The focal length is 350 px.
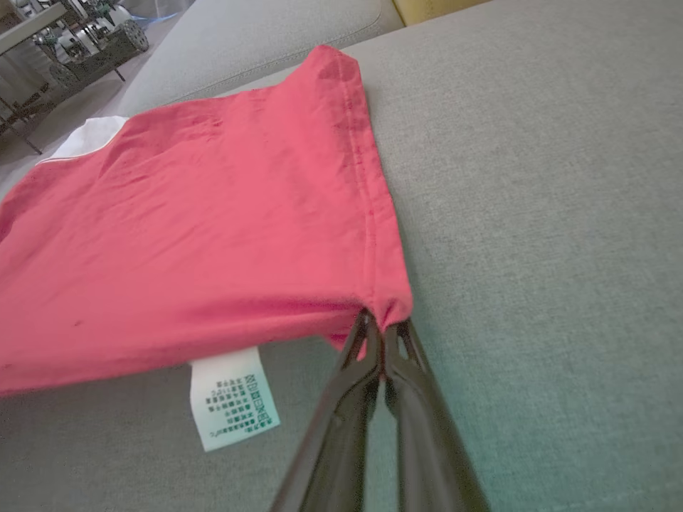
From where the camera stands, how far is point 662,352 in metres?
0.128

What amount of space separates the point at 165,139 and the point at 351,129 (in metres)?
0.182

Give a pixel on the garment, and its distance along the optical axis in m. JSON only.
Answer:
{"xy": [206, 235], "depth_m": 0.223}

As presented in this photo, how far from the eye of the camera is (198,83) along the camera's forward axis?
0.611 meters

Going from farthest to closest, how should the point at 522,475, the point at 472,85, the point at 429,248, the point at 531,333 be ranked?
the point at 472,85 → the point at 429,248 → the point at 531,333 → the point at 522,475

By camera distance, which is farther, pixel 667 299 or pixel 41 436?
pixel 41 436

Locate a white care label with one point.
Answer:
[233, 398]

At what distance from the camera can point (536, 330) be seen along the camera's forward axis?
0.490 feet

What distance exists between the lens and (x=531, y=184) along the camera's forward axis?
0.190 meters

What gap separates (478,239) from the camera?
7.17 inches

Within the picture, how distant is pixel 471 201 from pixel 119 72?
2.952 m

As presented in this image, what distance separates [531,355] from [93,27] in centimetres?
322.7

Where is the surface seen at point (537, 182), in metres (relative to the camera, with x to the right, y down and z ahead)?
(0.110, -0.041, 0.189)

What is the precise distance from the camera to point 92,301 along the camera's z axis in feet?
0.709

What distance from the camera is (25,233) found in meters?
0.300

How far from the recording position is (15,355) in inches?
7.71

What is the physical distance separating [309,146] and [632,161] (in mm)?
191

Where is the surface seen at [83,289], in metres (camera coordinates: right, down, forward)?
(-0.157, 0.020, 0.230)

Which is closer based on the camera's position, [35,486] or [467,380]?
[467,380]
